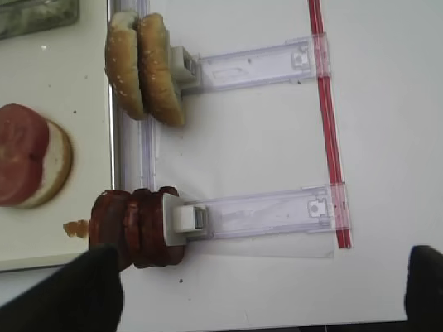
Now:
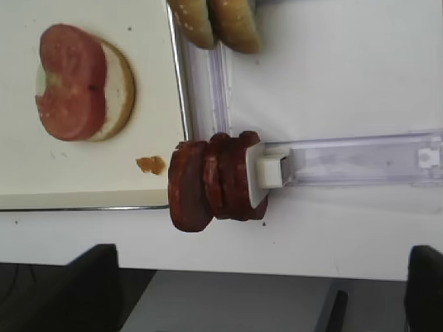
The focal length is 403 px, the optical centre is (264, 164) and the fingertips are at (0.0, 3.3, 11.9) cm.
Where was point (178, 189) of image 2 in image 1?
[98, 223]
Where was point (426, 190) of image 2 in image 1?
[318, 237]
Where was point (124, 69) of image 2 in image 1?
[65, 142]
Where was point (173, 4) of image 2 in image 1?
[112, 77]
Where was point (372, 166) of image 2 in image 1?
[274, 218]
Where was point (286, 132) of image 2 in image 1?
[204, 193]
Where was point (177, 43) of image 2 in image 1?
[114, 114]
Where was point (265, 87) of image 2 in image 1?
[187, 156]
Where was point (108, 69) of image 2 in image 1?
[50, 141]
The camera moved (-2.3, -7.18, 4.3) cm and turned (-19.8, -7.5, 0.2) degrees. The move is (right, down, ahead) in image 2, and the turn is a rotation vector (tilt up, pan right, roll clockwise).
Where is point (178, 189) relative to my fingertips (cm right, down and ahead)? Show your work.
Same point in image 1: (98, 223)
Lens distortion: small
With the camera's turn undone = (98, 223) rotated by (19.8, 7.5, -0.2) degrees = (156, 83)
Disparity in y = 83 - 189 = -106 px
Pixels from centre = 83 - 164 = -81 px
Depth = (focal length * move down - pixels from centre * move ahead) / disparity = (403 * (-7.18) - (-81) * 4.3) / (-106) = (-2893.54 - (-348.3)) / (-106) = -2545.24 / (-106) = 24.0 cm
Right of the camera = (x - centre x) * depth / focal length = (178 - 264) * 24.0 / 403 = -5.1 cm
Down from the camera = (y - centre y) * depth / focal length = (189 - 164) * 24.0 / 403 = 1.5 cm
From the fingertips = (right, down, depth) - fingertips = (-5.1, 1.5, 24.0) - (0.0, 3.3, 11.9) = (-5.1, -1.8, 12.1) cm
Would closing now pinch that exact spot? no
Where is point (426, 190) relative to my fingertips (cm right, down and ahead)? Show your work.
Same point in image 1: (318, 237)
Lens distortion: small
With the camera's turn undone = (318, 237) rotated by (19.8, 7.5, -0.2) degrees = (373, 96)
Disparity in y = 96 - 190 = -94 px
Pixels from centre = 96 - 164 = -68 px
Depth = (focal length * move down - pixels from centre * move ahead) / disparity = (403 * (-7.18) - (-68) * 4.3) / (-94) = (-2893.54 - (-292.4)) / (-94) = -2601.14 / (-94) = 27.7 cm
Right of the camera = (x - centre x) * depth / focal length = (426 - 264) * 27.7 / 403 = 11.1 cm
Down from the camera = (y - centre y) * depth / focal length = (190 - 164) * 27.7 / 403 = 1.8 cm
From the fingertips = (right, down, depth) - fingertips = (11.1, 1.8, 27.7) - (0.0, 3.3, 11.9) = (11.1, -1.5, 15.8) cm
Would closing now pinch that exact spot? no
